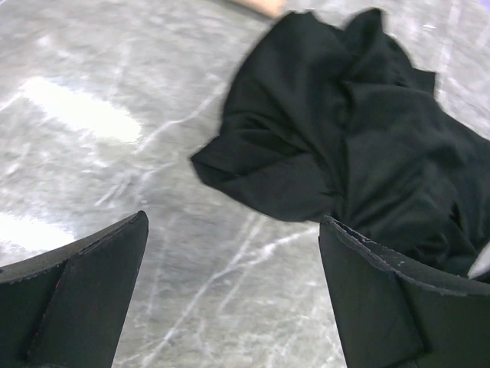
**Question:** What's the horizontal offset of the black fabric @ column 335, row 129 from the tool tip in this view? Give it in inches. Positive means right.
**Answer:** 4.0

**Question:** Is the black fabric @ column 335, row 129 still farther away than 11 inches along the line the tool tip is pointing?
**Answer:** no

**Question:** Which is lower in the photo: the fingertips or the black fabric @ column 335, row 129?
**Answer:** the fingertips

